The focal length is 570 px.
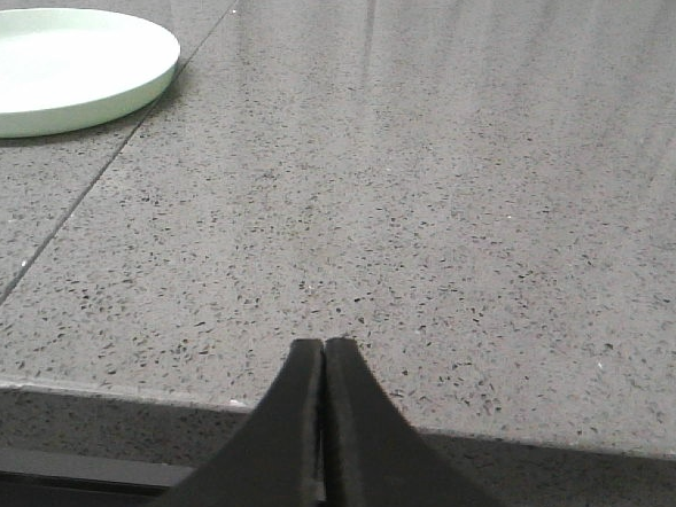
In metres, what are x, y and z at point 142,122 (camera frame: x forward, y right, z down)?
(0.339, -0.118, -0.080)

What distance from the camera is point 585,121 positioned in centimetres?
37.9

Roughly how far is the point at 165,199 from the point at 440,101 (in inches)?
8.21

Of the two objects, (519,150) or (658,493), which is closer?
(658,493)

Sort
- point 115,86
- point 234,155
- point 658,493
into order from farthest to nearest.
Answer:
point 115,86 → point 234,155 → point 658,493

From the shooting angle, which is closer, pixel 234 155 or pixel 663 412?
pixel 663 412

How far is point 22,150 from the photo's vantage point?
0.986 ft

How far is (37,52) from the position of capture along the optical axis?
1.334 ft

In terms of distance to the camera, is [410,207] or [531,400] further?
[410,207]

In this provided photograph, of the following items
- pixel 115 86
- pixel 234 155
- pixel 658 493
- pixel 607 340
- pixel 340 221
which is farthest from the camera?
pixel 115 86

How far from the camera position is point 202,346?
202mm

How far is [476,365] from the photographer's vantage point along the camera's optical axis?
0.205 metres

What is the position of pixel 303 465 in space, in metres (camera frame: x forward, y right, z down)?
(0.072, -0.004, 0.027)

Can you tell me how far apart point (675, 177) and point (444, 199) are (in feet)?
0.468

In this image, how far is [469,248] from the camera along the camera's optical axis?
0.258 metres

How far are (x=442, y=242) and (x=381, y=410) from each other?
180mm

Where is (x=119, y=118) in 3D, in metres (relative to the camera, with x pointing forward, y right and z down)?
(0.341, -0.132, -0.082)

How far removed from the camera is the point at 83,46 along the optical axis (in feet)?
1.377

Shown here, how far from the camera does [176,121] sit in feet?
1.126

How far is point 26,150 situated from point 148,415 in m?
0.189

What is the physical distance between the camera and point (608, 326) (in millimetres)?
227
